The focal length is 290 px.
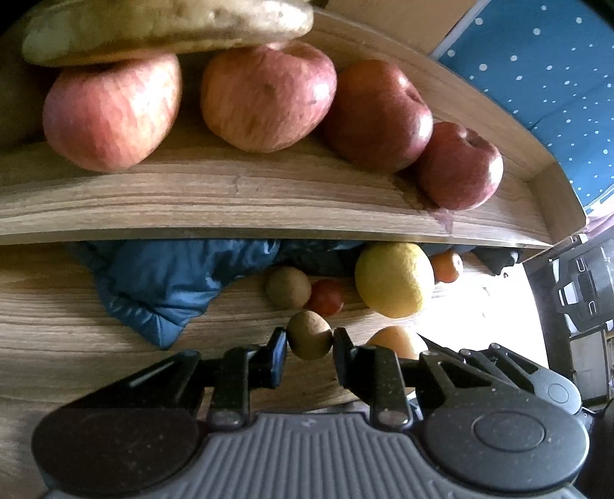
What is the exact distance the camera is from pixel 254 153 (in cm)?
14.0

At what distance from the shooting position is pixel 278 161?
14.5cm

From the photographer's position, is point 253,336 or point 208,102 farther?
point 253,336

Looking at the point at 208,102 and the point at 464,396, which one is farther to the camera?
the point at 208,102

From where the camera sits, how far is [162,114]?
0.296ft

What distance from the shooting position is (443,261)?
24.5 cm

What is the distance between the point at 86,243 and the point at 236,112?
10.6cm

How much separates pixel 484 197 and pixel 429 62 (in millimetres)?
106

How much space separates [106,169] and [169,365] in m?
0.083

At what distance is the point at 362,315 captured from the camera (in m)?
0.210

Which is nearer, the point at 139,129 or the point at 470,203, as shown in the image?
the point at 139,129

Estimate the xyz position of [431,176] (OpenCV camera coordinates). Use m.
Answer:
(0.079, -0.056, 0.165)

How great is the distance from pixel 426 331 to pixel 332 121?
0.187m

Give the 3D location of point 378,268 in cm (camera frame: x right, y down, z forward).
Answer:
(4.5, 0.3, 18.2)

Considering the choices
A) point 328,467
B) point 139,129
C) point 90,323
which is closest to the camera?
point 328,467

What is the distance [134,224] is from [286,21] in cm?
10.2

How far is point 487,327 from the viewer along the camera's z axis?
266 mm

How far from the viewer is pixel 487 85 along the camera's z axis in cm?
17.8

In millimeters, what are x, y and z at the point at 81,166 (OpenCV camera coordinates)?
(-95, -41, 84)

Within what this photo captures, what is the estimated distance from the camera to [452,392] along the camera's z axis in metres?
0.064

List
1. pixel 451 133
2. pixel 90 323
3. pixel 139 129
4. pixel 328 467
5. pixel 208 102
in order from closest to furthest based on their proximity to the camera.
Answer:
pixel 328 467, pixel 139 129, pixel 208 102, pixel 90 323, pixel 451 133

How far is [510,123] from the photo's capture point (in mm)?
212

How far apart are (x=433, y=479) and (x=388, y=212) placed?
150 mm
